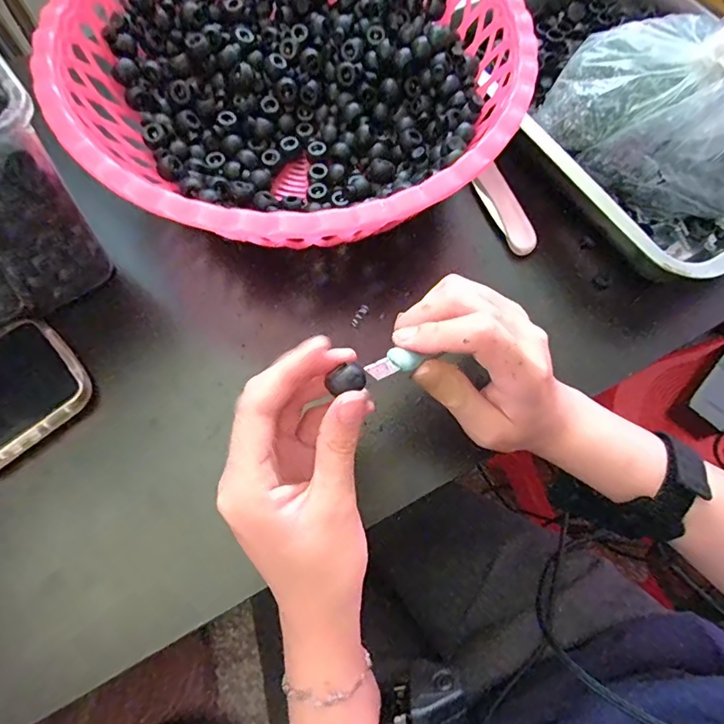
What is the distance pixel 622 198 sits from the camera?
1.204 ft

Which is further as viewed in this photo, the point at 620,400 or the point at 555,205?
the point at 620,400

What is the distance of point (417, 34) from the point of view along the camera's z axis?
0.357 metres

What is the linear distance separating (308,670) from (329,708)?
0.021 metres

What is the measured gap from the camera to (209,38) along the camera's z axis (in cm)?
36.5

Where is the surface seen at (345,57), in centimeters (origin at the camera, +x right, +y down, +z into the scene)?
(-1.1, -23.1, 36.6)

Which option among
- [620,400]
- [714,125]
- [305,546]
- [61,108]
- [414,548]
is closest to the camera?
[305,546]

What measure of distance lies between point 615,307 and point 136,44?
396 mm

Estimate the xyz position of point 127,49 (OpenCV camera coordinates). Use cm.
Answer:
(-16.5, -22.2, 35.1)

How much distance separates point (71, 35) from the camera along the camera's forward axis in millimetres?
323

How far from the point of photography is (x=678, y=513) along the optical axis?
283mm

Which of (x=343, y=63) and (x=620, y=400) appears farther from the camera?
(x=620, y=400)

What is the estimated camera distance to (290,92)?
37.1cm

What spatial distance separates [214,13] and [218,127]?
0.347 feet

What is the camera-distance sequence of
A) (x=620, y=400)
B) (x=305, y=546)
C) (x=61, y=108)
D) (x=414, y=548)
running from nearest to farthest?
(x=305, y=546)
(x=61, y=108)
(x=414, y=548)
(x=620, y=400)

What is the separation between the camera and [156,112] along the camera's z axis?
14.27 inches

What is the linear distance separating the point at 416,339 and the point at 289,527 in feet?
0.328

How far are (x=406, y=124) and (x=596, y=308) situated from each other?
0.201 meters

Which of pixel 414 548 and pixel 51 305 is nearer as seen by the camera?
pixel 51 305

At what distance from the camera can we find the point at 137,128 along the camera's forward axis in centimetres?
35.4

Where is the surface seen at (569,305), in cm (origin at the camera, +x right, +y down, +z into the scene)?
(15.8, -4.3, 35.7)

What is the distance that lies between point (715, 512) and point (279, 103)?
16.11 inches

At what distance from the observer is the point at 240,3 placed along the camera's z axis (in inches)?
14.81
